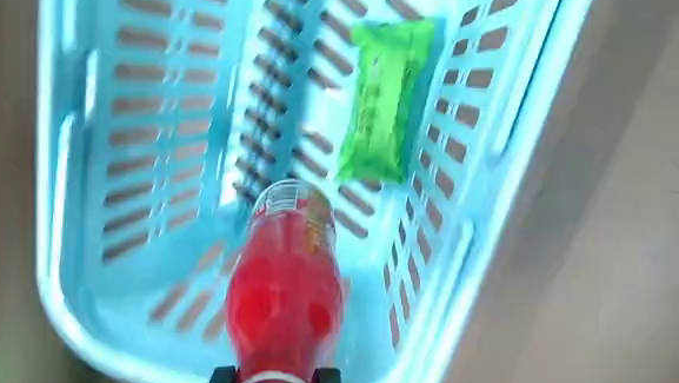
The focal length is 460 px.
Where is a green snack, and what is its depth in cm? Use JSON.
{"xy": [387, 97], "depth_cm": 33.0}
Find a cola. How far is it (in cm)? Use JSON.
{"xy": [281, 286], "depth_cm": 16.6}
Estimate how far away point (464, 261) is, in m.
0.215
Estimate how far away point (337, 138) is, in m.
0.384
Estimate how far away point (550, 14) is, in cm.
18.0
